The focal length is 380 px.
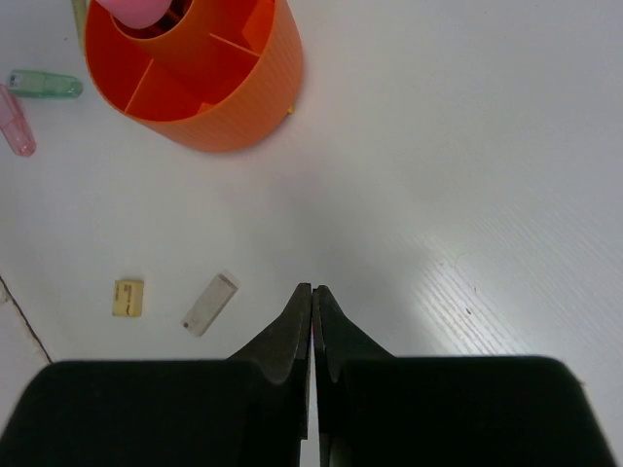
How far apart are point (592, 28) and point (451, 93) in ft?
0.367

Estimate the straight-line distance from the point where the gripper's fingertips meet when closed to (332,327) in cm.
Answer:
5.0

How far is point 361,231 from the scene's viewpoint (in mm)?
314

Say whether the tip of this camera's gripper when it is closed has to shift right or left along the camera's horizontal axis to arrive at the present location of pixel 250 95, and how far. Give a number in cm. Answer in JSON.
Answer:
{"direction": "left", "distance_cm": 4.3}

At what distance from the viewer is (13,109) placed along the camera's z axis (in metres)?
0.396

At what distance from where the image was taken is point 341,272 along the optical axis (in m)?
0.314

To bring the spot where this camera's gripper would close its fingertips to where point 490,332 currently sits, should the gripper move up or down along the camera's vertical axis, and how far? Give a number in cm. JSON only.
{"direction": "down", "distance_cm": 4.9}

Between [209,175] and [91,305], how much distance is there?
0.553 feet

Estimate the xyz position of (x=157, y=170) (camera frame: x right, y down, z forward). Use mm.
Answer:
(-152, -64, 360)

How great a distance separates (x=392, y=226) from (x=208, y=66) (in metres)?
0.182

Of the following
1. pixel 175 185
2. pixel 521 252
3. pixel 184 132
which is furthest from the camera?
pixel 175 185

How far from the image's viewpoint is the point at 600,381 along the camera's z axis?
10.53 inches

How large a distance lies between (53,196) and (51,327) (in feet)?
0.429

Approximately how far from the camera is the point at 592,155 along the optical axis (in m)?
0.282

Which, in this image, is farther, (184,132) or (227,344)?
(227,344)

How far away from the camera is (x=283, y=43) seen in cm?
26.8

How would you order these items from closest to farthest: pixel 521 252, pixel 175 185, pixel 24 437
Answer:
pixel 24 437
pixel 521 252
pixel 175 185

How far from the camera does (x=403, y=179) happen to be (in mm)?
310

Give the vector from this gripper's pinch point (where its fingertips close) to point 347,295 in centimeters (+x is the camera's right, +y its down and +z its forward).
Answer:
(2.6, 2.5, 16.3)

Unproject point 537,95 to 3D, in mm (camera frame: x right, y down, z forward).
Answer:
(170, -110, 294)

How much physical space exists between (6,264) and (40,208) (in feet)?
0.222

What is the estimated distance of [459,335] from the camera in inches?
11.43

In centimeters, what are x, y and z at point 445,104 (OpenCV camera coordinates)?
(10.2, -10.8, 30.8)

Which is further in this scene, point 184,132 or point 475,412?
point 184,132

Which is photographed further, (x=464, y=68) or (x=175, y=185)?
(x=175, y=185)

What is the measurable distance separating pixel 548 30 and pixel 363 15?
0.486ft

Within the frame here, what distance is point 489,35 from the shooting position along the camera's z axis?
30.6 centimetres
